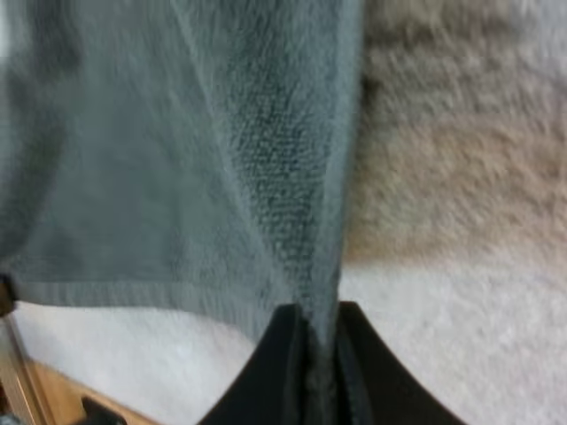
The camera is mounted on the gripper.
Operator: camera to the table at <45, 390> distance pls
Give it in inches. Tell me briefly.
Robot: 23.1 in from the camera.
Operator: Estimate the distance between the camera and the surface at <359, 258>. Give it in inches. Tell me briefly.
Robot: Close to 7.9 in.
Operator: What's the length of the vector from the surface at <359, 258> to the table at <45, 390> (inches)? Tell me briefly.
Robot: Best guess: 20.2 in.
